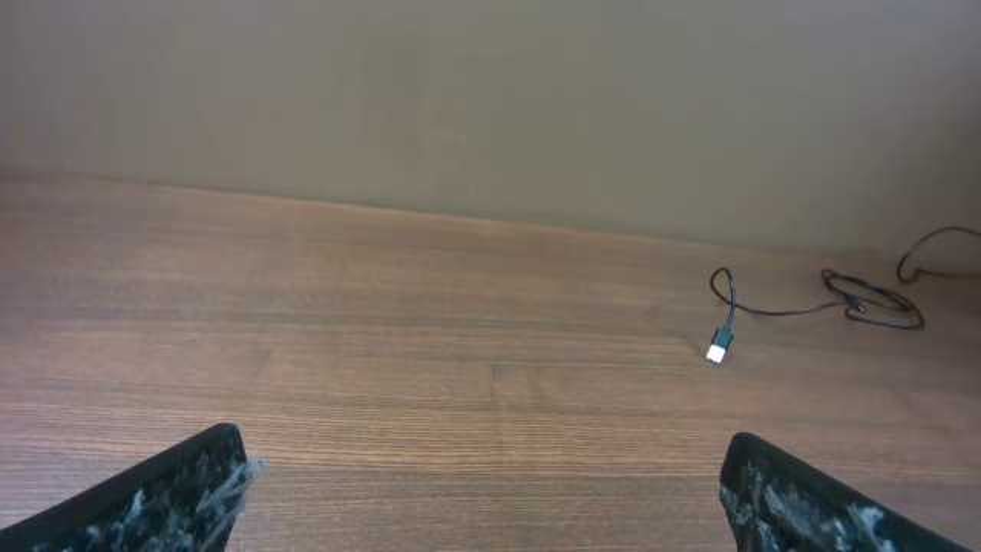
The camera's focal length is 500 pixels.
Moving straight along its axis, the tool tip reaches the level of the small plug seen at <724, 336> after 31.2 cm.
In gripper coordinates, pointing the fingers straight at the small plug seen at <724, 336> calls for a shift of 21.2 cm to the right and 17.5 cm down.
